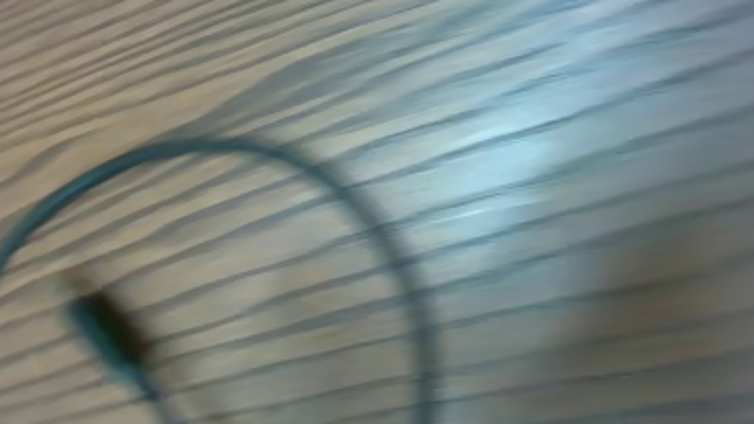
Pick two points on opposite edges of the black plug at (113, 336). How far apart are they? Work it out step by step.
True size ≈ 4.3 cm
Edge pixels: (62, 279), (150, 379)
Size in the image = √((150 − 62)² + (379 − 279)²) = 133 px
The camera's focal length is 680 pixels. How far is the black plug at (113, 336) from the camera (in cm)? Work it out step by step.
Depth = focal length × true size ÷ size in the image = 680 × 4.3 ÷ 133 = 22.0 cm
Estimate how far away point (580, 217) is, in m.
0.154
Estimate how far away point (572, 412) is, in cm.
15.5
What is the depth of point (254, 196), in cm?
18.6
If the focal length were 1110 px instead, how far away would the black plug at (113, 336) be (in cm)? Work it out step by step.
Depth = focal length × true size ÷ size in the image = 1110 × 4.3 ÷ 133 = 35.9 cm
